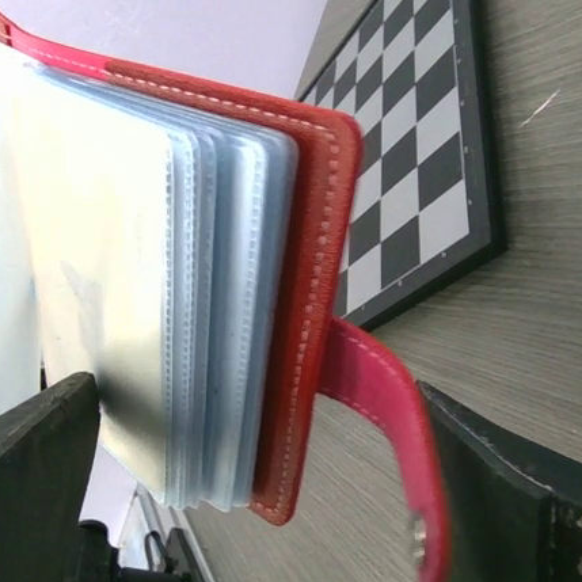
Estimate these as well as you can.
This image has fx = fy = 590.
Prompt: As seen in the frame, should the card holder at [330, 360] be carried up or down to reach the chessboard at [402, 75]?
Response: Up.

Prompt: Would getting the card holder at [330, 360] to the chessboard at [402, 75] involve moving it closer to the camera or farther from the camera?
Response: Farther.

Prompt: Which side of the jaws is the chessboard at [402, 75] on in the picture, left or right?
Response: Right.

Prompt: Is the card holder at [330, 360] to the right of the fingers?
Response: Yes.

